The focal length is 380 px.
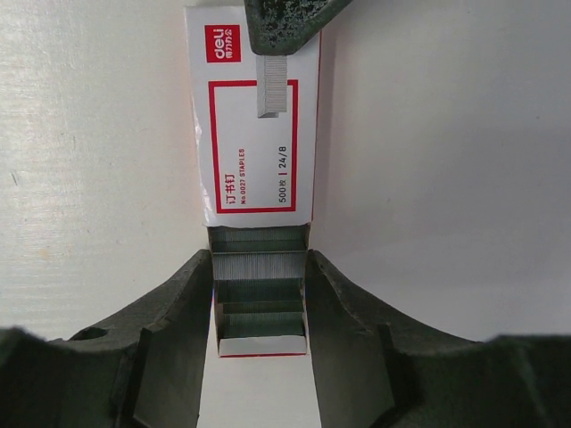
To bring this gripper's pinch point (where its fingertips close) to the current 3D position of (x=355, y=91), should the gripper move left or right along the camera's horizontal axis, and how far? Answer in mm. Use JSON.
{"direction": "right", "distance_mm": 34}

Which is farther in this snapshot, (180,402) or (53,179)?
(53,179)

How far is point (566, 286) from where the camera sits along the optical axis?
180 millimetres

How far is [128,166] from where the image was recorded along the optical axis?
13.2cm

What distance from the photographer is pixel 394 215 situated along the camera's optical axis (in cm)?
15.3

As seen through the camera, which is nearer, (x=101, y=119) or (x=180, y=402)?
(x=180, y=402)

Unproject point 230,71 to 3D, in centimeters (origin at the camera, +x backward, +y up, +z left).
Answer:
(-11.1, 4.2, 1.6)

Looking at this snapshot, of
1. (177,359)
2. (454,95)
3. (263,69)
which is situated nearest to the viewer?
(177,359)

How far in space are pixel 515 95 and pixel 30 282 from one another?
0.639 ft

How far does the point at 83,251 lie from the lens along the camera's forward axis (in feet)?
0.473

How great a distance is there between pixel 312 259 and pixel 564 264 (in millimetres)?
121

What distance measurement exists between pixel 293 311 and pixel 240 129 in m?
0.076

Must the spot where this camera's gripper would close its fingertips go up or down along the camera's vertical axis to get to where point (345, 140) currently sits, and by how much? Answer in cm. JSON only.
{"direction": "up", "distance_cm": 4.3}

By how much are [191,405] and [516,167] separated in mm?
140

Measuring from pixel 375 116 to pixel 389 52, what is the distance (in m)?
0.021

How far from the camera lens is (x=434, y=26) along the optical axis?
124 mm

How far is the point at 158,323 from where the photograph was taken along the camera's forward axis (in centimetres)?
7.8

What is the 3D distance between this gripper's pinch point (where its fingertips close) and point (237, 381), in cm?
7.3

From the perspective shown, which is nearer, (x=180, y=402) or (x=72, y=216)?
(x=180, y=402)

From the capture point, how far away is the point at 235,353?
0.509 feet

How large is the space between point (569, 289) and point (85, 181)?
0.211m

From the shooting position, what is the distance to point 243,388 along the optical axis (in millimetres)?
186

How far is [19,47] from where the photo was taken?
112 mm

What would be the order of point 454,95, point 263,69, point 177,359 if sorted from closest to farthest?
point 177,359, point 263,69, point 454,95

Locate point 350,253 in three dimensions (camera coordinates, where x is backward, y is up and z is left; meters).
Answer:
(-0.158, -0.016, -0.026)

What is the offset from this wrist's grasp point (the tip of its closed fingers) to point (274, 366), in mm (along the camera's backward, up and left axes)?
(-33, -55, -5)

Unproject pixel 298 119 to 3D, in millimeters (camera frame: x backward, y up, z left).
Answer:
(-119, 29, -4)
